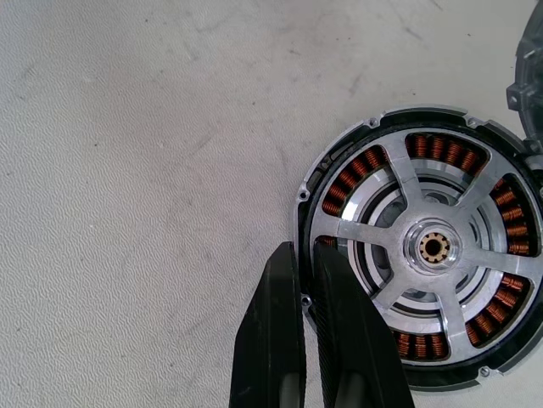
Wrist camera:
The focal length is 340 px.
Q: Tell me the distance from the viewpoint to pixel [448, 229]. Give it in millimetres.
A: The depth of pixel [448, 229] is 97 millimetres.
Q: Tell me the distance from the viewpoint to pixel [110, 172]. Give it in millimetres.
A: The depth of pixel [110, 172] is 136 millimetres.
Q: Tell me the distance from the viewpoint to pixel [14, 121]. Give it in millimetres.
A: The depth of pixel [14, 121] is 130 millimetres.
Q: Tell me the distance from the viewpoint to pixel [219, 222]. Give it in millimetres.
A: The depth of pixel [219, 222] is 140 millimetres.
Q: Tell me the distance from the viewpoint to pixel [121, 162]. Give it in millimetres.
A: The depth of pixel [121, 162] is 137 millimetres.
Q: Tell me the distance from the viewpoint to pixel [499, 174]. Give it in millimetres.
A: The depth of pixel [499, 174] is 100 millimetres.
